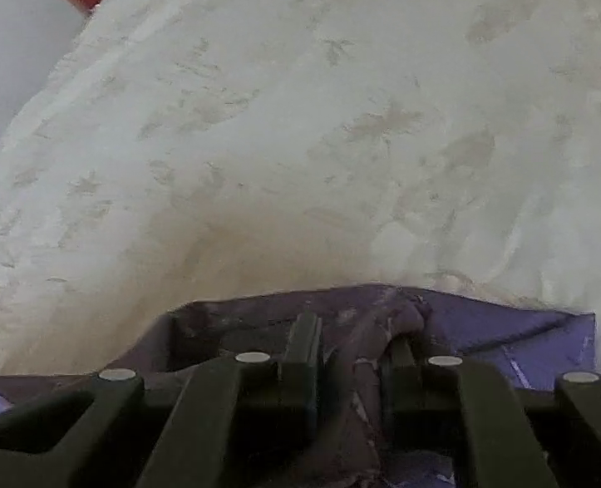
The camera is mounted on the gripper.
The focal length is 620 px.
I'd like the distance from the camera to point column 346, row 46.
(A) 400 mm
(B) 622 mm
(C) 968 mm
A
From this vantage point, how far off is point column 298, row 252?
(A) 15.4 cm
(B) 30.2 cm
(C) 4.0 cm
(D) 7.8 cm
B
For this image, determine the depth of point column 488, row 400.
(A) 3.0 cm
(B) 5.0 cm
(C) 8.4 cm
C
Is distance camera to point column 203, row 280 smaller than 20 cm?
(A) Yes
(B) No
B
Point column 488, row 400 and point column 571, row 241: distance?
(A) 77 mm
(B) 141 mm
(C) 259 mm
B
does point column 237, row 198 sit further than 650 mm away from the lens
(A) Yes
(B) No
B
